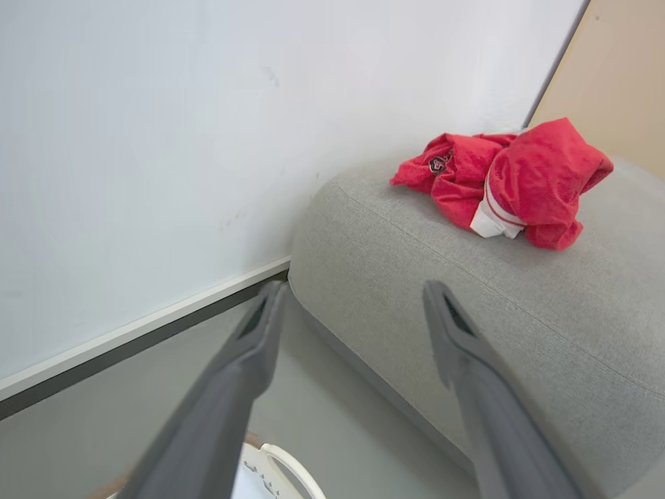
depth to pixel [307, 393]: 22.8 inches
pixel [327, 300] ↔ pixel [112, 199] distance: 12.6 inches
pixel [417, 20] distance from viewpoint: 25.1 inches
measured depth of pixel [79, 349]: 19.2 inches
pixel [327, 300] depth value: 21.2 inches
